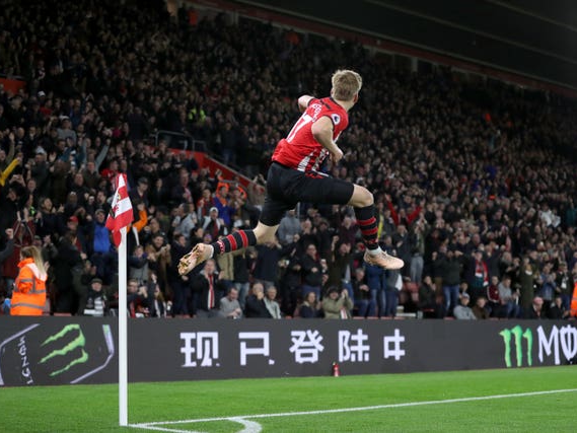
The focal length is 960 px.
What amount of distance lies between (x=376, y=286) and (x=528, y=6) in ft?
58.7

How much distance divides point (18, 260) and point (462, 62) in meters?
29.1

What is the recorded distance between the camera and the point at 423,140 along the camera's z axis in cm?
3290

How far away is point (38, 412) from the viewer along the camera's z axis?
10.5 meters

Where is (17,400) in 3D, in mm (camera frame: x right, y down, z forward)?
(-3347, 2269, 11906)

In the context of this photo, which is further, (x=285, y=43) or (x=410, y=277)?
(x=285, y=43)

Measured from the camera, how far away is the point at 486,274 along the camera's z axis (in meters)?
24.0

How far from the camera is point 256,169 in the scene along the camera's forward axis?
84.8 ft

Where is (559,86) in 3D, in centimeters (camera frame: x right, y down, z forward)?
(1287, -617, 4554)

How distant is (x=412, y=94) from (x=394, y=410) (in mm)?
25106

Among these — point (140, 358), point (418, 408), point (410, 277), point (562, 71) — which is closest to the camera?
point (418, 408)

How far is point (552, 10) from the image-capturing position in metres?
35.7

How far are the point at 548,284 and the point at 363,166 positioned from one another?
19.5 ft

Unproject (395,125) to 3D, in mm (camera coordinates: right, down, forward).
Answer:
(3598, -3055, 32125)

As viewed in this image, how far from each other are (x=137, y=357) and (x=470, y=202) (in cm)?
1460

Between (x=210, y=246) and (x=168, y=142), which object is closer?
(x=210, y=246)

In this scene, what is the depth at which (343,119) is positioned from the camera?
888 cm

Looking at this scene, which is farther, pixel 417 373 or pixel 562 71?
pixel 562 71

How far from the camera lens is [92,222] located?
58.1 feet

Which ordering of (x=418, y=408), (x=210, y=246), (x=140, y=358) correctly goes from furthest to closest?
(x=140, y=358) → (x=418, y=408) → (x=210, y=246)

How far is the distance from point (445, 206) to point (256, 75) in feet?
23.6

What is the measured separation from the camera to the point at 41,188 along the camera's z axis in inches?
725

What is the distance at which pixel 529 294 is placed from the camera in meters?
24.9
